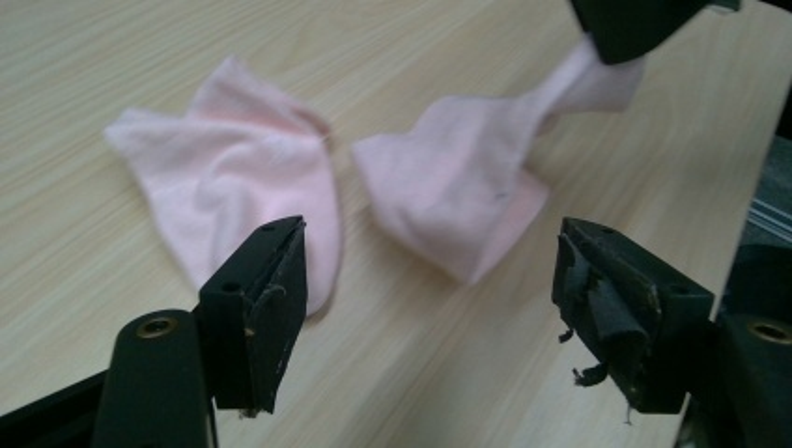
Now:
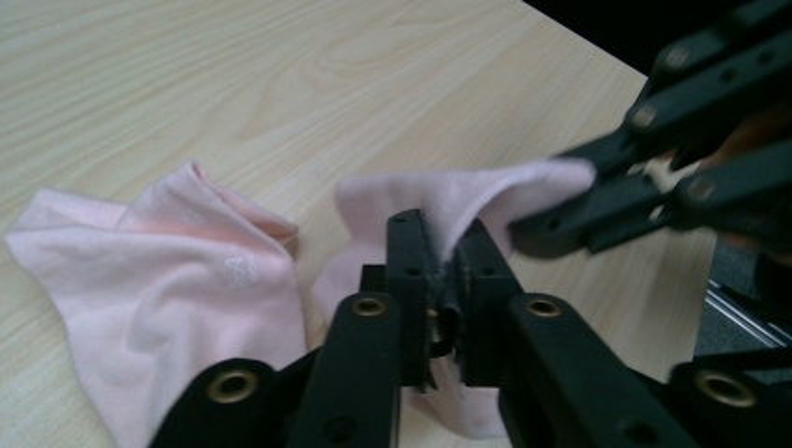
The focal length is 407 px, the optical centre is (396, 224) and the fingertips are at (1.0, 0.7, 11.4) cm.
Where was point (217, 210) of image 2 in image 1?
[254, 95]
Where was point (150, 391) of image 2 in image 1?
[211, 239]
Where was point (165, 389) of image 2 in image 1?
[222, 236]
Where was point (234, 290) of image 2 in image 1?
[274, 165]
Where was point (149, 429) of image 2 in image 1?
[213, 266]
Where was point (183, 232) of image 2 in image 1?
[231, 118]
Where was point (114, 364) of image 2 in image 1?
[185, 221]
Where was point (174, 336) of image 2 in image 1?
[228, 198]
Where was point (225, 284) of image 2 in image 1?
[266, 159]
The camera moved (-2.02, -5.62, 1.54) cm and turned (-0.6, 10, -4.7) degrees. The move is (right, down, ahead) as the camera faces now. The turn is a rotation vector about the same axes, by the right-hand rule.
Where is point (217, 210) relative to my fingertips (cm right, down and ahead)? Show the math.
In image 1: (254, 95)
Lens distortion: small
Without the rotation = (254, 95) rotated by (0.6, -10, 4.7) degrees = (180, 65)
Parallax in y = 65 - 210 = -145 px
Pixels from centre = 65 - 224 = -159 px
Depth = (focal length · move down - pixels from centre · move ahead) / parallax = (407 · (-5.62) - (-159) · 1.54) / (-145) = (-2287.34 - (-244.86)) / (-145) = -2042.48 / (-145) = 14.1 cm
Right of the camera = (x - centre x) · depth / focal length = (217 - 396) · 14.1 / 407 = -6.2 cm
Down from the camera = (y - centre y) · depth / focal length = (210 - 224) · 14.1 / 407 = -0.5 cm
From the fingertips = (right, down, depth) - fingertips = (-6.2, -0.5, 14.1) - (1.0, 0.7, 11.4) = (-7.2, -1.2, 2.7) cm
Between the fingers? no
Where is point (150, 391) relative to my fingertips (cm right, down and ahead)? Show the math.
In image 1: (211, 239)
Lens distortion: small
Without the rotation = (211, 239) rotated by (0.6, -10, 4.7) degrees = (116, 216)
Parallax in y = 216 - 391 = -175 px
Pixels from centre = 216 - 224 = -8 px
Depth = (focal length · move down - pixels from centre · move ahead) / parallax = (407 · (-5.62) - (-8) · 1.54) / (-175) = (-2287.34 - (-12.32)) / (-175) = -2275.02 / (-175) = 13.0 cm
Right of the camera = (x - centre x) · depth / focal length = (150 - 396) · 13.0 / 407 = -7.9 cm
Down from the camera = (y - centre y) · depth / focal length = (391 - 224) · 13.0 / 407 = 5.3 cm
From the fingertips = (right, down, depth) - fingertips = (-7.9, 5.3, 13.0) - (1.0, 0.7, 11.4) = (-8.9, 4.6, 1.6) cm
Between the fingers? no
